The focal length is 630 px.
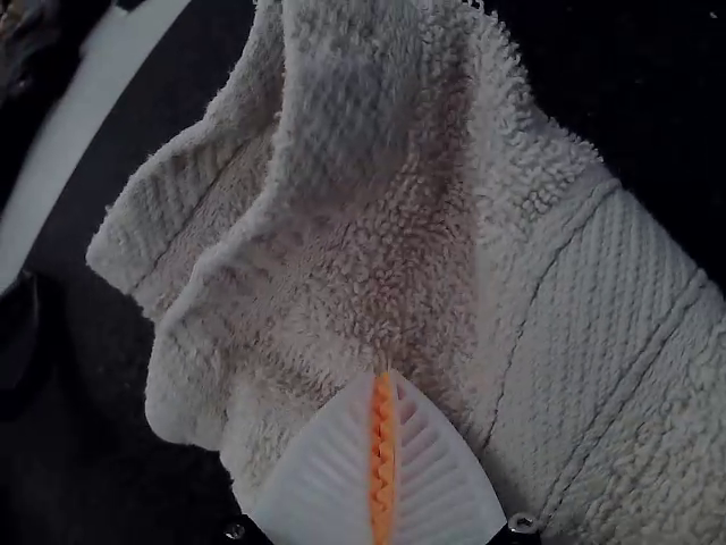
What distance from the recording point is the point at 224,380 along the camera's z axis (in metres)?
0.150

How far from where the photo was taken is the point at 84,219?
0.337m

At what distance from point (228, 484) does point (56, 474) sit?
16.0 centimetres

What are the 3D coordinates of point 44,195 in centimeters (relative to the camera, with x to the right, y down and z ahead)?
(-28.6, -7.7, 47.4)

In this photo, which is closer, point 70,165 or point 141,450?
point 141,450

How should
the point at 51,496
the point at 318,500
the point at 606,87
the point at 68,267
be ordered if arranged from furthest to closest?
the point at 68,267
the point at 51,496
the point at 606,87
the point at 318,500

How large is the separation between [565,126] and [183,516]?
0.514 ft

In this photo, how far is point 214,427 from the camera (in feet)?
0.500

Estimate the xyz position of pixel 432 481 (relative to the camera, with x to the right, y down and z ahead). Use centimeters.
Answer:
(1.1, 3.4, 10.4)

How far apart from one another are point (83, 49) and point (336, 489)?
0.764m

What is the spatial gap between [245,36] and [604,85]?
0.190m

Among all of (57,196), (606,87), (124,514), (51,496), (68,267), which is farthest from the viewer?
(57,196)

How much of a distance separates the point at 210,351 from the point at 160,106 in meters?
0.209

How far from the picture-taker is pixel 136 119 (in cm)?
33.0

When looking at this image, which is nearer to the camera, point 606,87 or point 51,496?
point 606,87

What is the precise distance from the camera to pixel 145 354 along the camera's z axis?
0.225 m

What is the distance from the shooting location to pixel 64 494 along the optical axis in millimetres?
248

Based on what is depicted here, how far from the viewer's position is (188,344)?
151 mm

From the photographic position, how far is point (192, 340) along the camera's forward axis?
5.93 inches

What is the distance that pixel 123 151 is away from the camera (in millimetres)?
327

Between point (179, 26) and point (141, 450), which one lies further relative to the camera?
point (179, 26)

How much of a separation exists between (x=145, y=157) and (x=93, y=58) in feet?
1.261

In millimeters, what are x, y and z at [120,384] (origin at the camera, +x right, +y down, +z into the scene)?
(-101, 40, 233)
